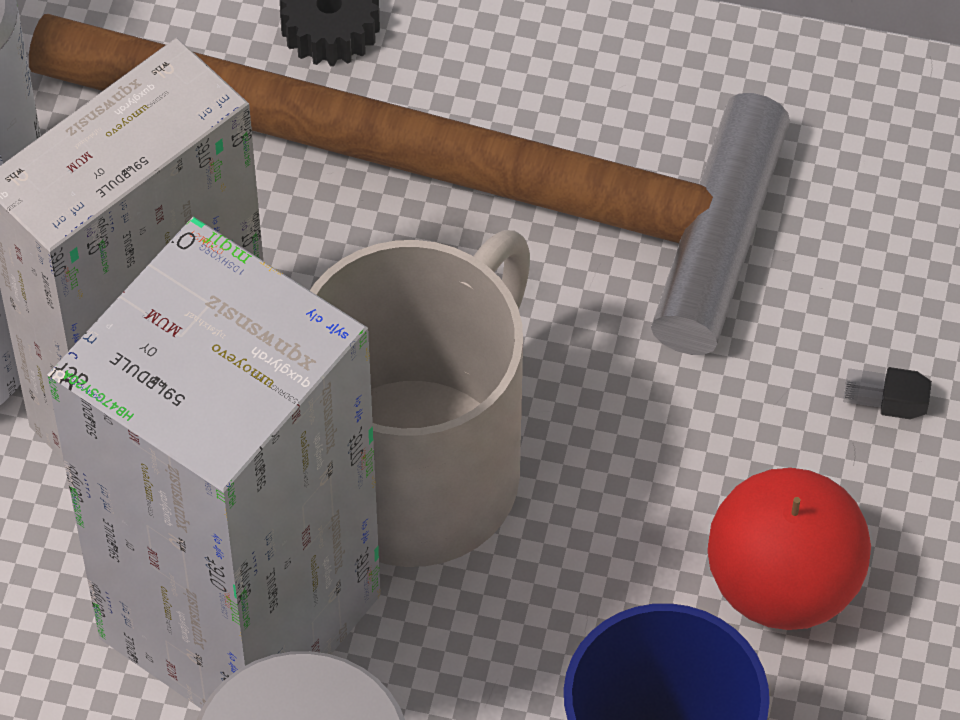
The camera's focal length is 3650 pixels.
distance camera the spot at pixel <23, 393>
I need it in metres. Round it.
1.4 meters
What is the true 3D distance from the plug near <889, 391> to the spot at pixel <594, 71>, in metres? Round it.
0.2 meters
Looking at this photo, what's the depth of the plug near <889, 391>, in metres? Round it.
1.4 meters
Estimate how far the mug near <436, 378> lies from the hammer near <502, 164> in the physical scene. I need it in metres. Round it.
0.1 meters
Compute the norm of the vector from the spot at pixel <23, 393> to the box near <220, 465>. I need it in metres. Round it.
0.2 meters
